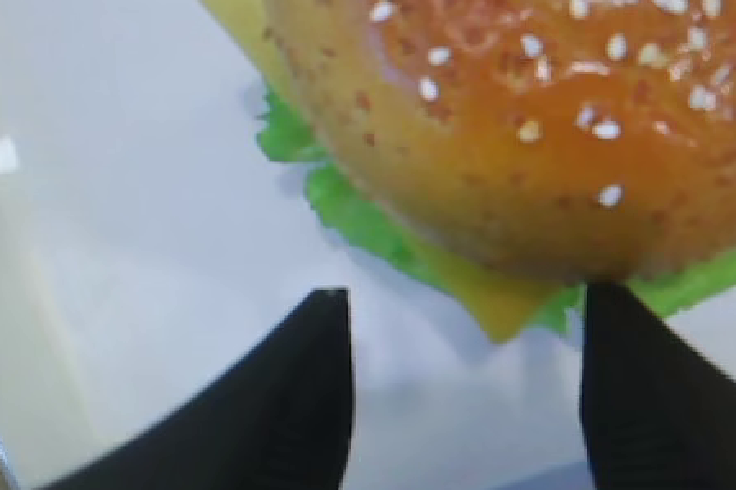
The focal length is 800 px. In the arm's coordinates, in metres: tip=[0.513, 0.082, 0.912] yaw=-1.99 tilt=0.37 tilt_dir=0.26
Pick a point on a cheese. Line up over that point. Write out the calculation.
Cheese: pixel (497, 300)
Spot straight below the gripper: (494, 328)
Gap right in the image ≈ 0.001 m
Gap up in the image ≈ 0.005 m
Image right, in the arm's axes = (cos(yaw), sin(yaw)) = (cos(-1.99), sin(-1.99)) = (-0.407, -0.913)
Image up, in the arm's axes = (-sin(yaw), cos(yaw)) = (0.913, -0.407)
Move = gap right * image right + gap up * image up = 0.001 * (-0.407, -0.913) + 0.005 * (0.913, -0.407) = (0.004, -0.003) m
Goal = tip + move = (0.513, 0.082) + (0.004, -0.003) = (0.517, 0.079) m
Distance to move = sqrt(0.004^2 + (-0.003)^2) = 0.005 m
Lined up before the move (within 0.02 m)? 0.005 < 0.02, so yes
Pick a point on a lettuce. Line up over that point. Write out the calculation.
Lettuce: pixel (346, 213)
Spot straight below the gripper: (494, 328)
Gap right in the image ≈ -0.031 m
Gap up in the image ≈ 0.019 m
Image right, in the arm's axes = (cos(yaw), sin(yaw)) = (cos(-1.99), sin(-1.99)) = (-0.407, -0.913)
Image up, in the arm's axes = (-sin(yaw), cos(yaw)) = (0.913, -0.407)
Move = gap right * image right + gap up * image up = -0.031 * (-0.407, -0.913) + 0.019 * (0.913, -0.407) = (0.030, 0.021) m
Goal = tip + move = (0.513, 0.082) + (0.030, 0.021) = (0.543, 0.103) m
Distance to move = sqrt(0.030^2 + 0.021^2) = 0.037 m
Lined up before the move (within 0.02 m)? 0.037 >= 0.02, so no
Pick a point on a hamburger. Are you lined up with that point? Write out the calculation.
Hamburger: pixel (610, 48)
Spot straight below the gripper: (494, 328)
Gap right in the image ≈ 0.022 m
Gap up in the image ≈ 0.046 m
Image right, in the arm's axes = (cos(yaw), sin(yaw)) = (cos(-1.99), sin(-1.99)) = (-0.407, -0.913)
Image up, in the arm's axes = (-sin(yaw), cos(yaw)) = (0.913, -0.407)
Move = gap right * image right + gap up * image up = 0.022 * (-0.407, -0.913) + 0.046 * (0.913, -0.407) = (0.033, -0.039) m
Goal = tip + move = (0.513, 0.082) + (0.033, -0.039) = (0.546, 0.043) m
Distance to move = sqrt(0.033^2 + (-0.039)^2) = 0.051 m
Lined up (within 0.02 m)? 0.051 >= 0.02, so no
